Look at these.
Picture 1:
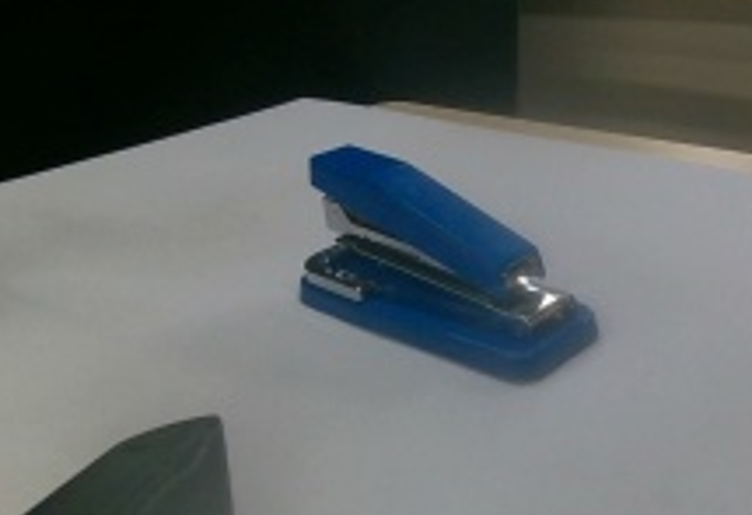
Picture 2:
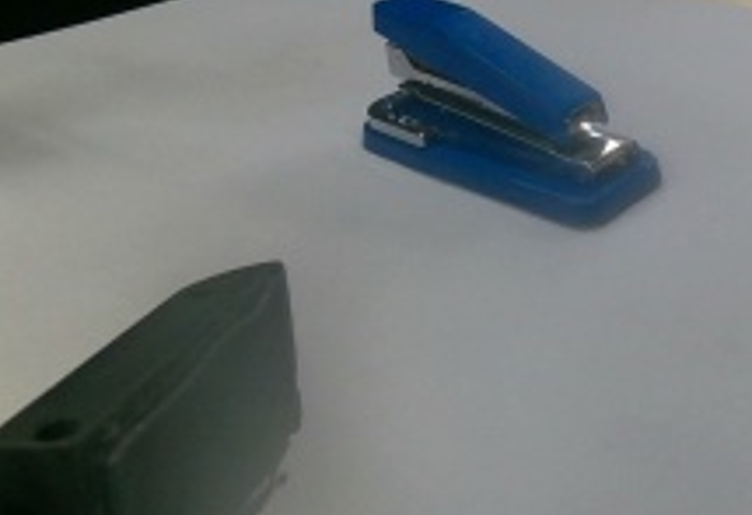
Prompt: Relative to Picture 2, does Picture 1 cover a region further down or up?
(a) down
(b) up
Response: b

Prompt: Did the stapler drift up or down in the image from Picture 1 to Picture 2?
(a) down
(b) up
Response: b

